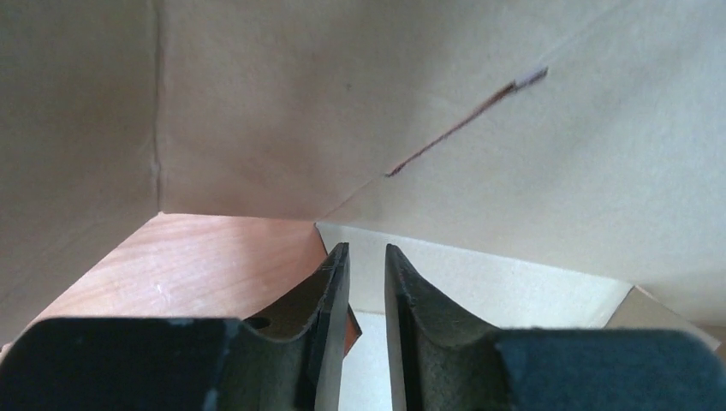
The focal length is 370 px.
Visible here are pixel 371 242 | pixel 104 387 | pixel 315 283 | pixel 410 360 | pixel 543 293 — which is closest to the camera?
pixel 104 387

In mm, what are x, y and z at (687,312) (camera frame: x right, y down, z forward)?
(278, 90, 320)

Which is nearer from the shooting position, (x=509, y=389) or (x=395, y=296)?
(x=509, y=389)

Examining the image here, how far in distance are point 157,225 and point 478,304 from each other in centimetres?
20.9

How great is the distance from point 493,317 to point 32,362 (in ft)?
0.894

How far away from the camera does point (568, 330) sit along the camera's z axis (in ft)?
0.110

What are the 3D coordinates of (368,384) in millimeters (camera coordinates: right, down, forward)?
(-1, 111, 235)

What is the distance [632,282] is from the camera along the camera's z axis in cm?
30.8

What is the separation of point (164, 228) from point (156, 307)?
1.67 inches

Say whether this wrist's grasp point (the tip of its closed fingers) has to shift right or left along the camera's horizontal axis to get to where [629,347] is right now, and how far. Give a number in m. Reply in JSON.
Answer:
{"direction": "right", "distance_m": 0.024}

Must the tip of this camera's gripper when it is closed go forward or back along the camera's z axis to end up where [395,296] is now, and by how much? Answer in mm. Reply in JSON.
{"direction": "back", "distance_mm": 45}

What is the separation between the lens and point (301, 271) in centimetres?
22.0

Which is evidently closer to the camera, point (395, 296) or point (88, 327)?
point (88, 327)

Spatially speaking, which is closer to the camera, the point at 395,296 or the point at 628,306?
the point at 395,296

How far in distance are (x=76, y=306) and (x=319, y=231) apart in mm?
128

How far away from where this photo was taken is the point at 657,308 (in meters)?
0.311

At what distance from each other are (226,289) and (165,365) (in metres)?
0.189

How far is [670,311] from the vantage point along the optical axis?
0.310 meters

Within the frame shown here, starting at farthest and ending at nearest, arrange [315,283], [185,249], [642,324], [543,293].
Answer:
[642,324] → [543,293] → [185,249] → [315,283]

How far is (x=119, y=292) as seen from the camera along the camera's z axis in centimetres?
18.9

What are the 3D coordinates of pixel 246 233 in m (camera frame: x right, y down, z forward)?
(-0.070, 0.014, 0.209)

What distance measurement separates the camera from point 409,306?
86 mm

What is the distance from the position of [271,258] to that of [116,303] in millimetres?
81

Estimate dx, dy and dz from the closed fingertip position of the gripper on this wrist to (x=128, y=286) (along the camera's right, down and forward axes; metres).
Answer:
(-0.124, 0.023, 0.041)

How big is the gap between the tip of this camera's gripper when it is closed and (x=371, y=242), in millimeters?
81

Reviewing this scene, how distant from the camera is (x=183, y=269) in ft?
0.652

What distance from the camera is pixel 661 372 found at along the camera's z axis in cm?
3.1
